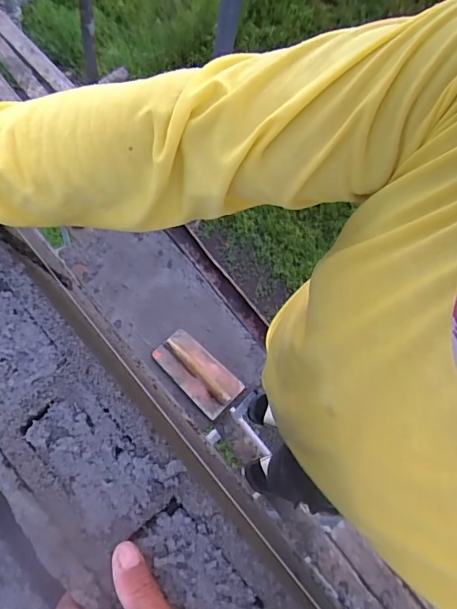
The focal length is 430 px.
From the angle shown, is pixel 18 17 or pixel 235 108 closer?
pixel 235 108

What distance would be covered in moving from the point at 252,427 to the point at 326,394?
108.5 centimetres

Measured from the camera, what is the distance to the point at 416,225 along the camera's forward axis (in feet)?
0.801

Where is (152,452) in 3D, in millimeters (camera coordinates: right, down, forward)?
(-57, 111, 325)

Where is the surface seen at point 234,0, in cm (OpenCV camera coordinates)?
(1.3, -65.7, 93.7)

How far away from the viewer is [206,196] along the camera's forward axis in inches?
12.51

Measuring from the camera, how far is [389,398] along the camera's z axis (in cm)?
26.2

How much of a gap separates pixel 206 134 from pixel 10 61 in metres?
2.047

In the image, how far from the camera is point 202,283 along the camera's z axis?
154.5cm

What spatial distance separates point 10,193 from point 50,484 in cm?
22.6

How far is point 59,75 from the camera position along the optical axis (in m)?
1.865

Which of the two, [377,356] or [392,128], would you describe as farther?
[377,356]

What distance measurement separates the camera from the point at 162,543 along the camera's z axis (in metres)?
0.312

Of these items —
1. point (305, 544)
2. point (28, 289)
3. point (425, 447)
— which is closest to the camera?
point (425, 447)

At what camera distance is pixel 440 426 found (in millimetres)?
232

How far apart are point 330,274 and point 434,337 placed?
102 mm

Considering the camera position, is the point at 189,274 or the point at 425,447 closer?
the point at 425,447

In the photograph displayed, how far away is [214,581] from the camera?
30.3cm

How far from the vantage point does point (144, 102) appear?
29.6 centimetres

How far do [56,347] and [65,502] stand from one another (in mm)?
115

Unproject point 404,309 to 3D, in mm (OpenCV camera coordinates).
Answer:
(102, 3, 251)

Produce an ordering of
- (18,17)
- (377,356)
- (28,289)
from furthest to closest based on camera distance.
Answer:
(18,17) → (28,289) → (377,356)

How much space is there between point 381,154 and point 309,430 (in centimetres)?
25.0
